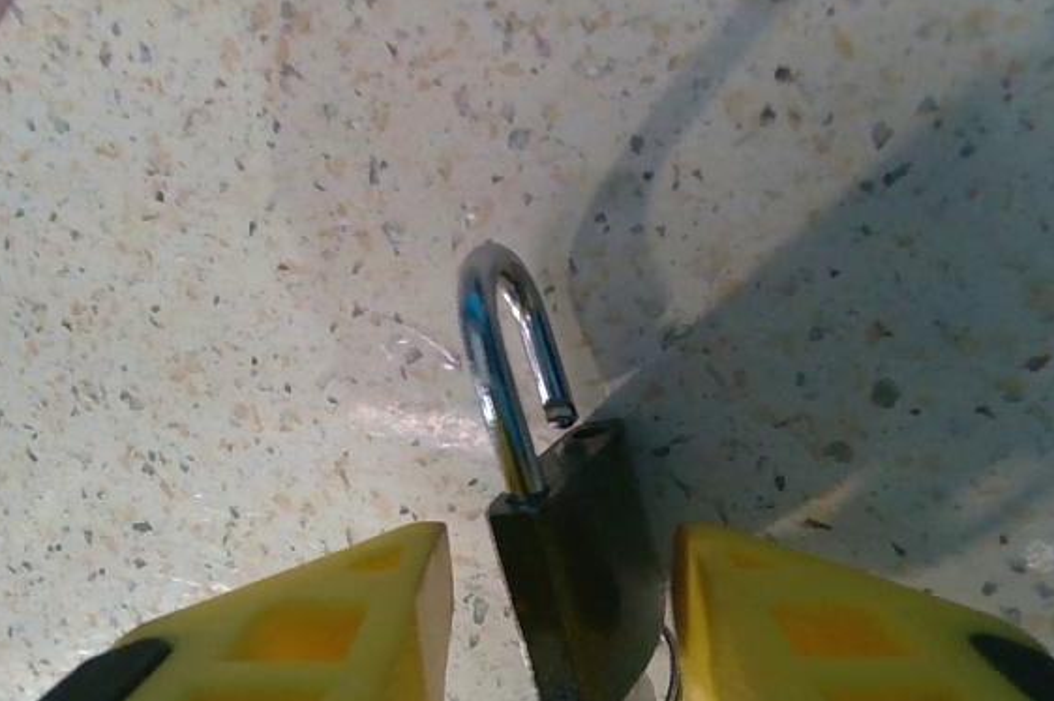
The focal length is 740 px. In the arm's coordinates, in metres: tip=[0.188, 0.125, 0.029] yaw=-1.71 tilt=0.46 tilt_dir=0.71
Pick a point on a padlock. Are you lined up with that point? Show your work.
Padlock: pixel (578, 580)
Spot straight below the gripper: (563, 561)
Gap right in the picture: about 0.003 m
Gap up in the picture: about -0.001 m
Picture right, in the arm's axes = (cos(yaw), sin(yaw)) = (cos(-1.71), sin(-1.71)) = (-0.139, -0.990)
Picture up, in the arm's axes = (-sin(yaw), cos(yaw)) = (0.990, -0.139)
Move = gap right * picture right + gap up * picture up = 0.003 * (-0.139, -0.990) + (-0.001) * (0.990, -0.139) = (-0.001, -0.003) m
Target = tip + move = (0.188, 0.125) + (-0.001, -0.003) = (0.187, 0.122) m
Length of the move = sqrt((-0.001)^2 + (-0.003)^2) = 0.003 m
Lined up (within 0.02 m)? 0.003 < 0.02, so yes
